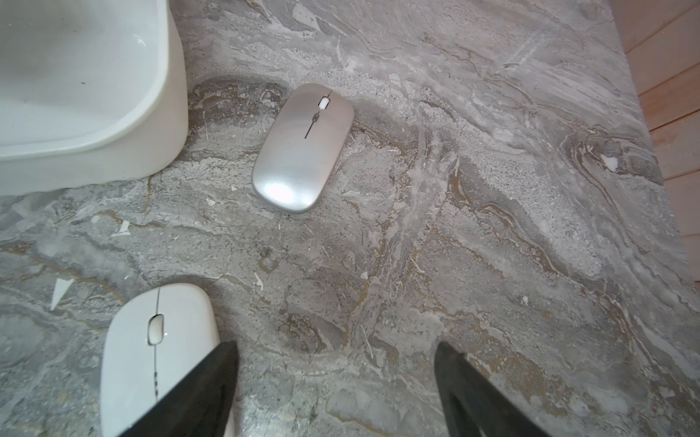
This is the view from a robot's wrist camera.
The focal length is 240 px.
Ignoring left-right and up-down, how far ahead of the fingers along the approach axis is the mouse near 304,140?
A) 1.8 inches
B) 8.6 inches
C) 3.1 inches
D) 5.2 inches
D)
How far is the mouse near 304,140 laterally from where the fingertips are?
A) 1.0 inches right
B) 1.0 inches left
B)
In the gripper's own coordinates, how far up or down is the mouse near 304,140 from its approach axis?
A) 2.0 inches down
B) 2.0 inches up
B)
